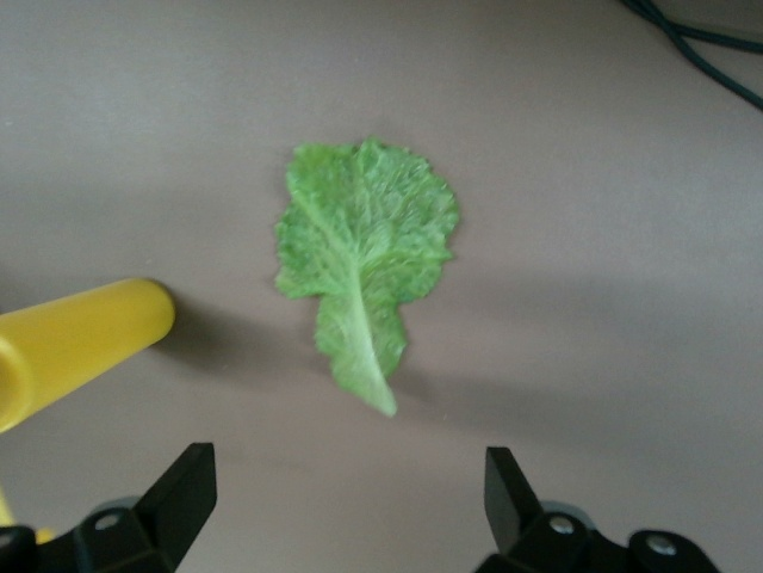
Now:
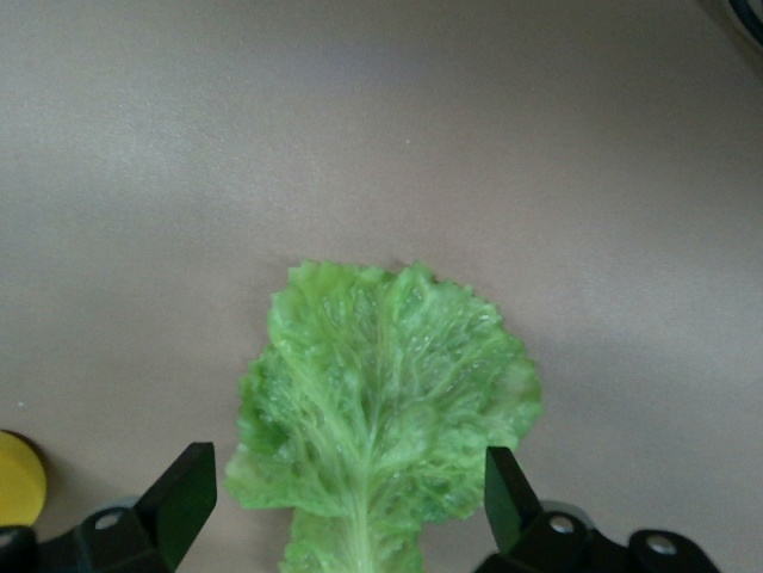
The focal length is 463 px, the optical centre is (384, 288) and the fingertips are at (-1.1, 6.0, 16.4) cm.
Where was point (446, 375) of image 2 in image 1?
[399, 205]
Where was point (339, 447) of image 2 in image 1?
[339, 254]
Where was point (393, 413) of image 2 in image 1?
[368, 230]
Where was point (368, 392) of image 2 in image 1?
[352, 220]
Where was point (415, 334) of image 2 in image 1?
[375, 181]
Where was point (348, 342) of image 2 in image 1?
[337, 193]
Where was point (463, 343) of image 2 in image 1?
[407, 184]
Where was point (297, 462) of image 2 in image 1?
[317, 271]
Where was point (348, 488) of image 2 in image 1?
[348, 278]
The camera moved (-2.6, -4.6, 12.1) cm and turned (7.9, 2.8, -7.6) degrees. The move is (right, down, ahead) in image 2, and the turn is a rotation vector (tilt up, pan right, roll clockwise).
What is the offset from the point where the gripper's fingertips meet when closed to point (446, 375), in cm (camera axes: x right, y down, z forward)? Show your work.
In image 1: (399, 205)
Lens distortion: small
Corrected for the turn = (399, 205) rotated by (-7.9, -2.8, 7.6) degrees = (383, 271)
Shift in y = 271 − 375 = -104 px
Pixels from centre = 271 − 288 = -17 px
Depth = (focal length × move down − pixels from centre × move ahead) / shift = (463 × (-4.6) − (-17) × 12.1) / (-104) = (-2129.8 − (-205.7)) / (-104) = -1924.1 / (-104) = 18.5 cm
Right of the camera = (x − centre x) × depth / focal length = (446 − 384) × 18.5 / 463 = 2.5 cm
Down from the camera = (y − centre y) × depth / focal length = (375 − 288) × 18.5 / 463 = 3.5 cm
From the fingertips = (right, down, depth) − fingertips = (2.5, 3.5, 18.5) − (-1.1, 6.0, 16.4) = (3.6, -2.5, 2.1) cm
Would the fingertips close on that exact spot? no
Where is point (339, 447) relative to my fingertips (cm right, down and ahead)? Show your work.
In image 1: (339, 254)
Lens distortion: small
Corrected for the turn = (339, 254) rotated by (-7.9, -2.8, 7.6) degrees = (317, 311)
Shift in y = 311 − 447 = -136 px
Pixels from centre = 311 − 288 = 23 px
Depth = (focal length × move down − pixels from centre × move ahead) / shift = (463 × (-4.6) − 23 × 12.1) / (-136) = (-2129.8 − 278.3) / (-136) = -2408.1 / (-136) = 17.7 cm
Right of the camera = (x − centre x) × depth / focal length = (339 − 384) × 17.7 / 463 = -1.7 cm
Down from the camera = (y − centre y) × depth / focal length = (447 − 288) × 17.7 / 463 = 6.1 cm
From the fingertips = (right, down, depth) − fingertips = (-1.7, 6.1, 17.7) − (-1.1, 6.0, 16.4) = (-0.6, 0.1, 1.3) cm
Would the fingertips close on that exact spot? maybe
